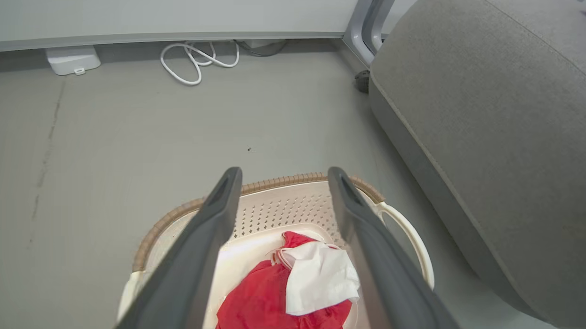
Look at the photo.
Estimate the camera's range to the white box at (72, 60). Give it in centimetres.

46.6 cm from the camera.

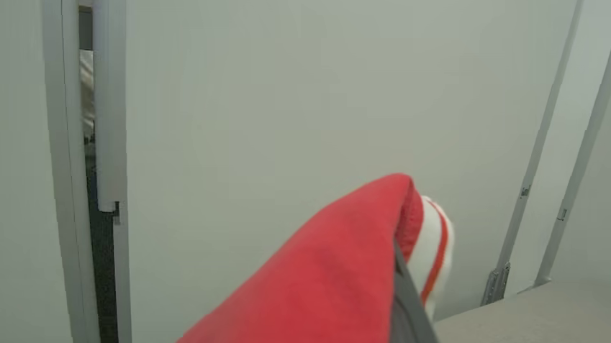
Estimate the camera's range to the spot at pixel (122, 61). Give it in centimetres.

45.0 cm from the camera.

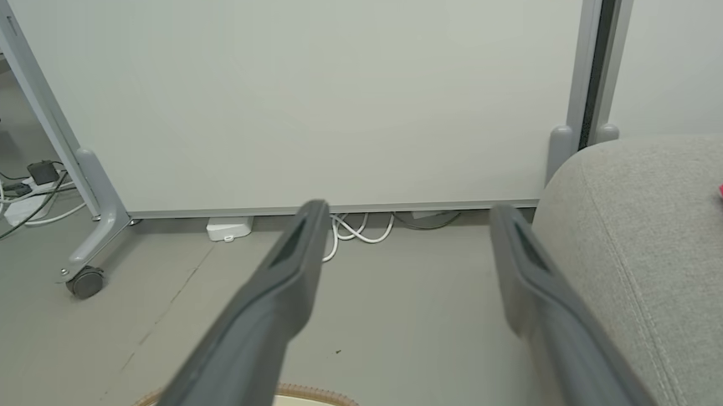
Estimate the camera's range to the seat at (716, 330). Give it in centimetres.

22.2 cm from the camera.

